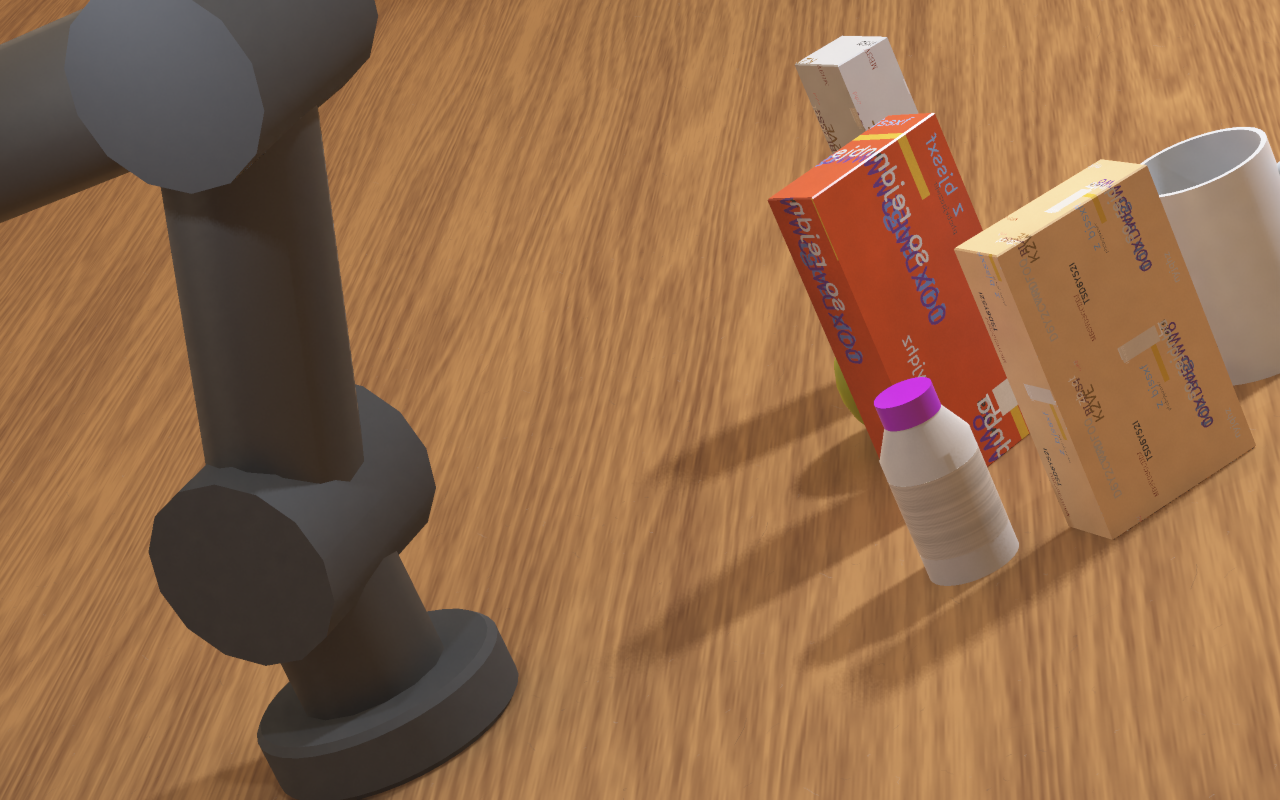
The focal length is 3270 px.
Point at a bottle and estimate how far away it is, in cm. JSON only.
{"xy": [942, 486], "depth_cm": 157.8}
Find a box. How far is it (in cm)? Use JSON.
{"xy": [1106, 347], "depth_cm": 155.4}
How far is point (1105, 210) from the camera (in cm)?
154.4
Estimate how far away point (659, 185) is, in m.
2.447
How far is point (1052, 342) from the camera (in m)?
1.541
